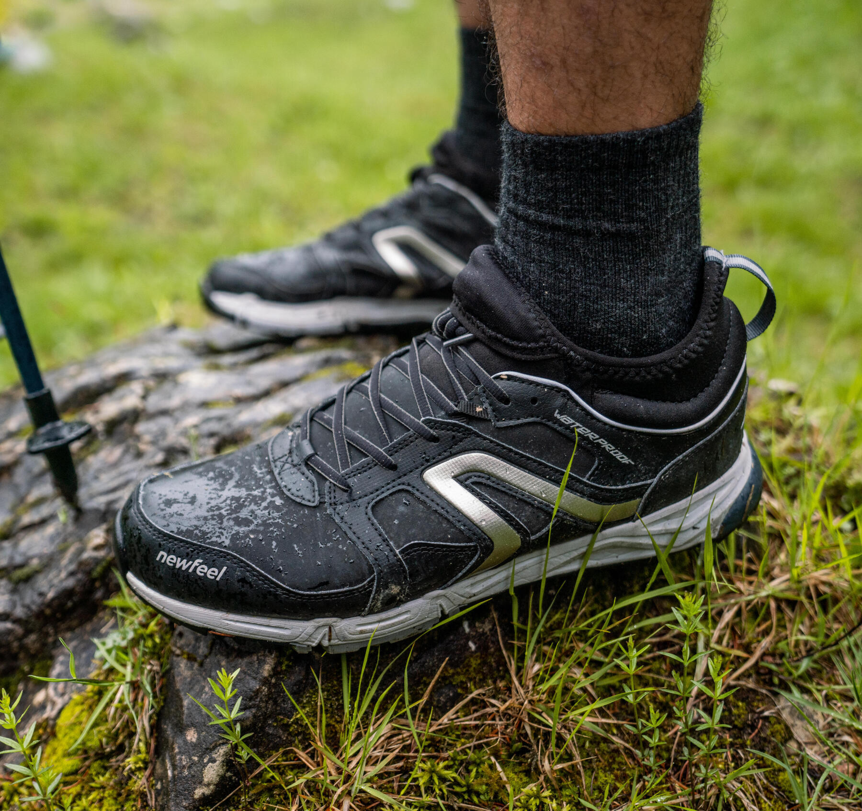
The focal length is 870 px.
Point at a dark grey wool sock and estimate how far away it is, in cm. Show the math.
Pixel: (607, 232)
Edges: (574, 136), (646, 353)
Apparent size = √((646 − 574)² + (353 − 136)²) = 229 px
Actual size ≈ 9.5 cm
Distance from the camera = focal length × actual size / apparent size = 870 × 9.5 / 229 = 36.1 cm
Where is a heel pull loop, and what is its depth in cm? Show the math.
Pixel: (758, 275)
Edges: (714, 248), (769, 324)
Apparent size = √((769 − 714)² + (324 − 248)²) = 94 px
Actual size ≈ 4.2 cm
Distance from the camera = focal length × actual size / apparent size = 870 × 4.2 / 94 = 38.9 cm
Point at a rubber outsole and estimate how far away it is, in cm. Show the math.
Pixel: (499, 578)
Edges: (158, 608), (758, 500)
Apparent size = √((758 − 158)² + (608 − 500)²) = 610 px
Actual size ≈ 27.6 cm
Distance from the camera = focal length × actual size / apparent size = 870 × 27.6 / 610 = 39.4 cm
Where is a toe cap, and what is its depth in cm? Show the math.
Pixel: (240, 543)
Edges: (122, 509), (372, 582)
Apparent size = √((372 − 122)² + (582 − 509)²) = 260 px
Actual size ≈ 11.2 cm
Distance from the camera = focal length × actual size / apparent size = 870 × 11.2 / 260 = 37.5 cm
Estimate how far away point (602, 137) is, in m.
0.34
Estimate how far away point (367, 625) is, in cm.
37.7
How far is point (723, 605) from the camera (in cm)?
41.4
